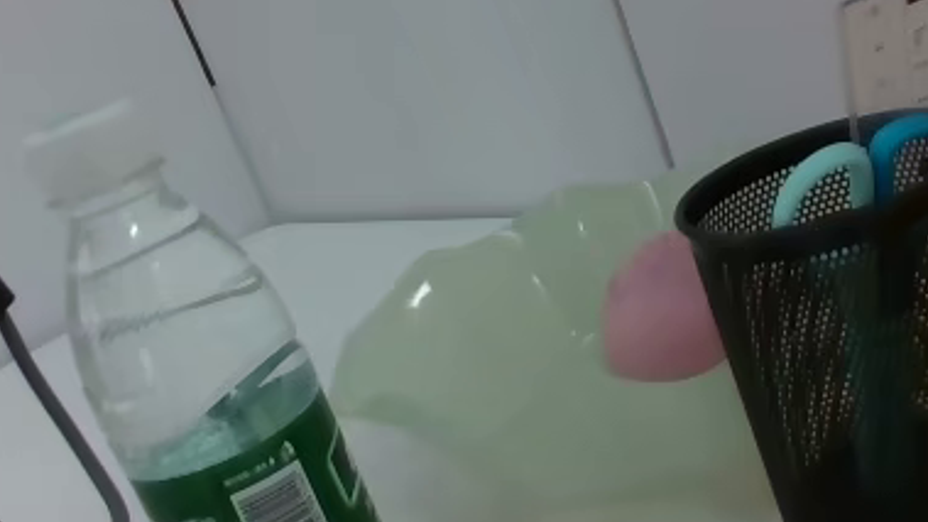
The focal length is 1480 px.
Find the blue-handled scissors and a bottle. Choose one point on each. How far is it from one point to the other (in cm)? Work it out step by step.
Blue-handled scissors: at (887, 140), depth ≈ 35.1 cm
Bottle: at (221, 420), depth ≈ 40.4 cm
Difference across the image ≈ 18.4 cm
Depth difference = 40.4 − 35.1 = 5.3 cm
Distance = √(difference across the image² + depth difference²) = √(18.4² + 5.3²) = 19.1 cm
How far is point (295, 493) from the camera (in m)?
0.413
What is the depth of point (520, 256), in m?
0.599
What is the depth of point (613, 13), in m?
0.710
